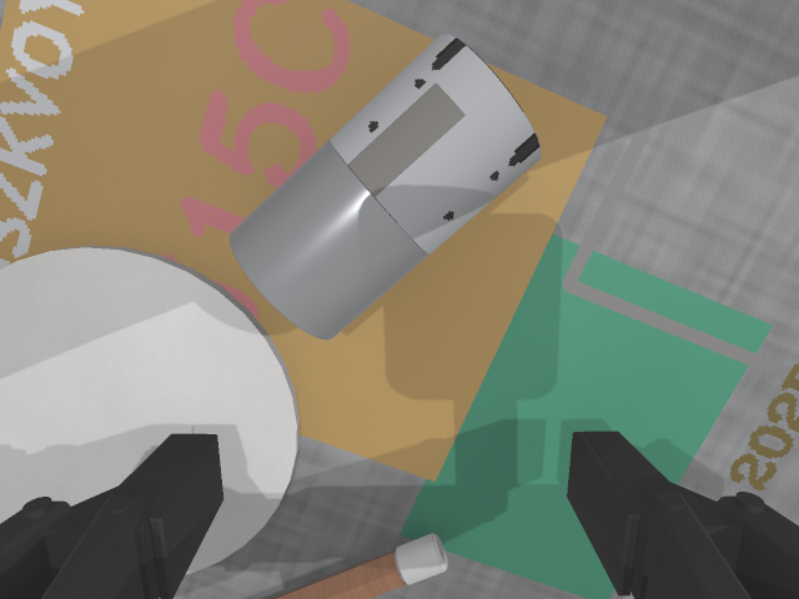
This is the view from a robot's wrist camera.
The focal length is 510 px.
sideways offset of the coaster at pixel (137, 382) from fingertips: Left: 6.9 cm.
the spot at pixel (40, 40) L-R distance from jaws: Left: 8.3 cm.
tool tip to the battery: 7.1 cm.
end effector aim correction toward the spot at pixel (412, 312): Right: 0.5 cm and up: 3.6 cm.
